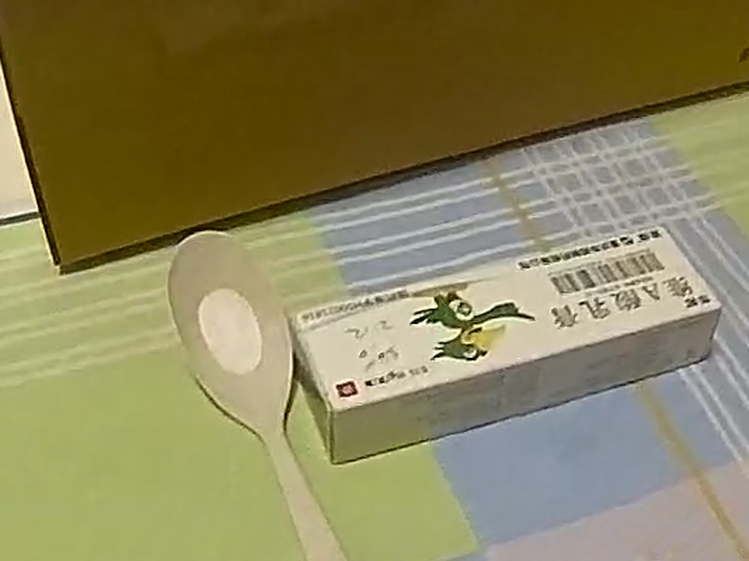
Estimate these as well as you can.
object width the small carton near 407,365: 4.5cm
the small carton near 407,365 distance from viewpoint: 28.8cm
